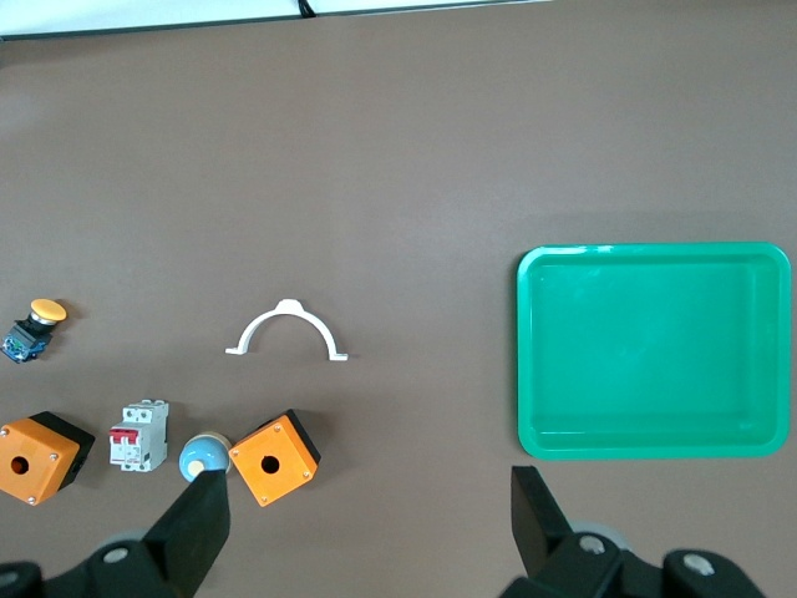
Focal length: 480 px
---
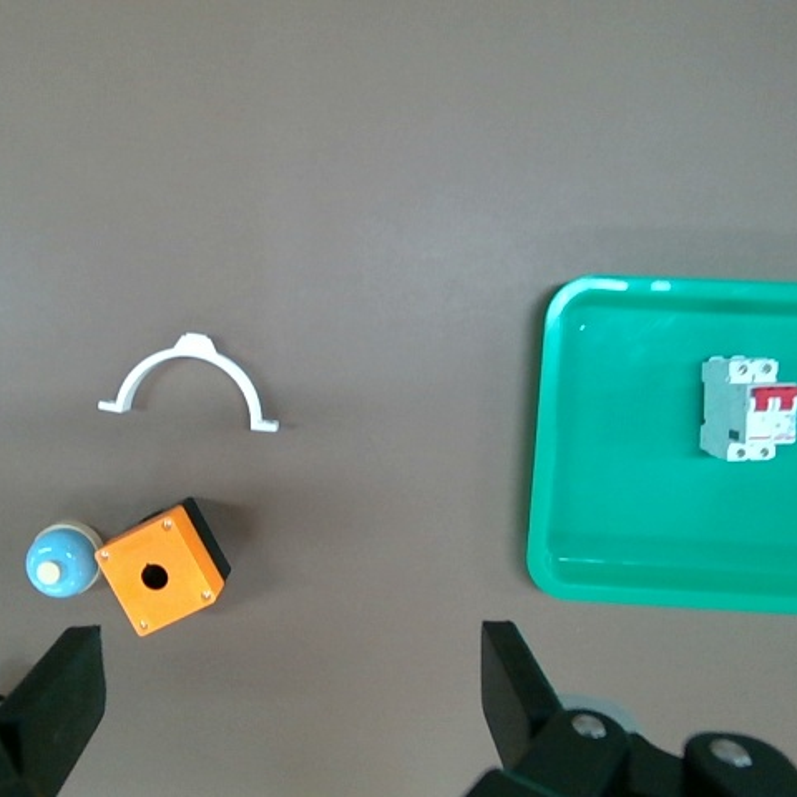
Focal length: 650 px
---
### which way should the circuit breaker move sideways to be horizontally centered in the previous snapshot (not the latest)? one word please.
right

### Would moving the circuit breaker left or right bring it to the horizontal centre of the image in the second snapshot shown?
left

